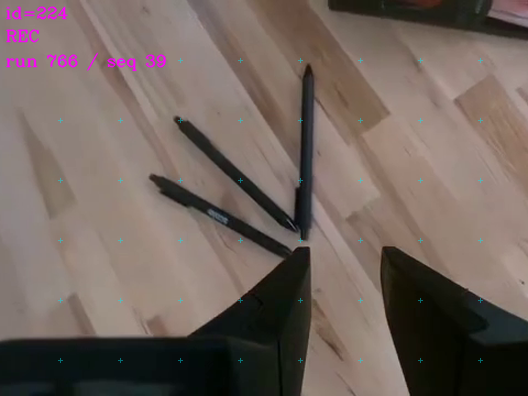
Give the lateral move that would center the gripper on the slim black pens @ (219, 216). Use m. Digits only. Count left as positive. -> 0.09
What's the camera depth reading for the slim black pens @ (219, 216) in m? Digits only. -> 0.29
